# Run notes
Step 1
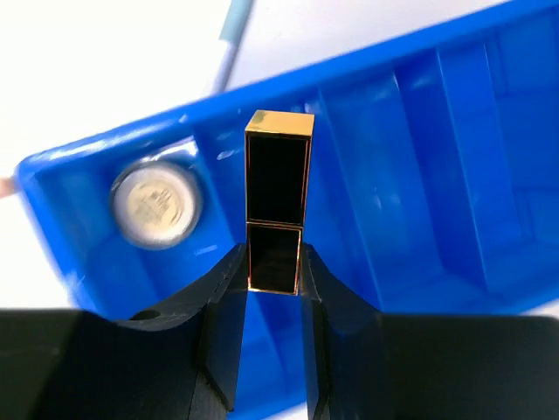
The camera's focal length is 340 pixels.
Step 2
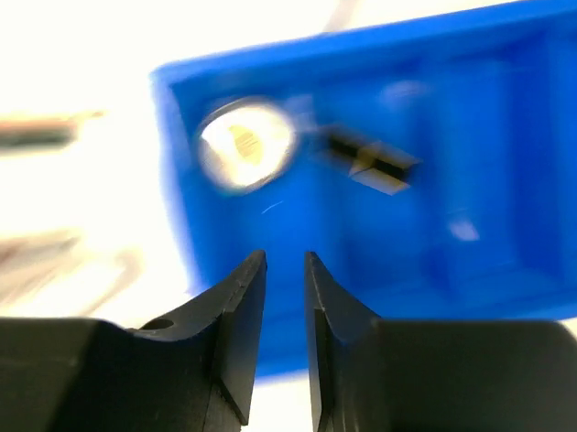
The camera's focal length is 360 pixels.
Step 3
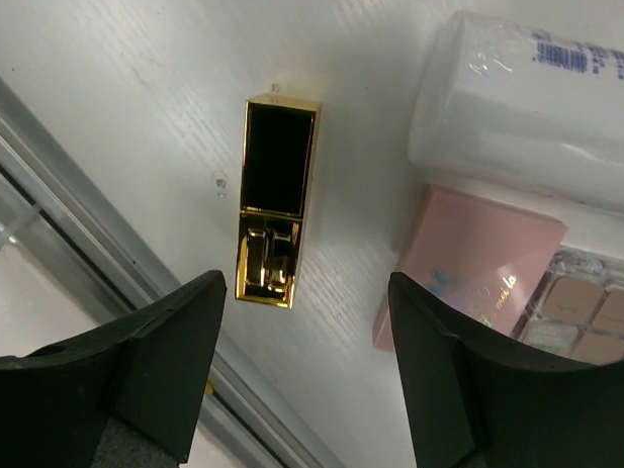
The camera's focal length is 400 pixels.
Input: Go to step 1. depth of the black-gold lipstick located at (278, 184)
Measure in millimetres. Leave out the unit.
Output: 122
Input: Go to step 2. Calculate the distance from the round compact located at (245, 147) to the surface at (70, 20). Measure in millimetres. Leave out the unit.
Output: 162
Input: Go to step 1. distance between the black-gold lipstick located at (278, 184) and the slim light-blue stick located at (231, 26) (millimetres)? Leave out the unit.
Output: 184
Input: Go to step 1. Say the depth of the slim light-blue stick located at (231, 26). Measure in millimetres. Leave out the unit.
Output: 251
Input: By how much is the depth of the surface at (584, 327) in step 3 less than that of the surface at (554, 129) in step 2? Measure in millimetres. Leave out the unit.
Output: 110
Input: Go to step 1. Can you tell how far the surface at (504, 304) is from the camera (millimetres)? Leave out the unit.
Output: 244
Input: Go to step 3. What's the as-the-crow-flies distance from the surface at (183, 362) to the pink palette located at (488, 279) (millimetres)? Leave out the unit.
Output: 113
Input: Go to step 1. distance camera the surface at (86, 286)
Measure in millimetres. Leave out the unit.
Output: 190
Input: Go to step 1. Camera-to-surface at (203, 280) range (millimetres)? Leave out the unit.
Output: 101
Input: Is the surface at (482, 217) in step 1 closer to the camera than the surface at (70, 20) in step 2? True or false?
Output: false
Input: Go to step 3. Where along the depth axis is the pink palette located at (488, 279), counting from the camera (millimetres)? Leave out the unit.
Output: 151
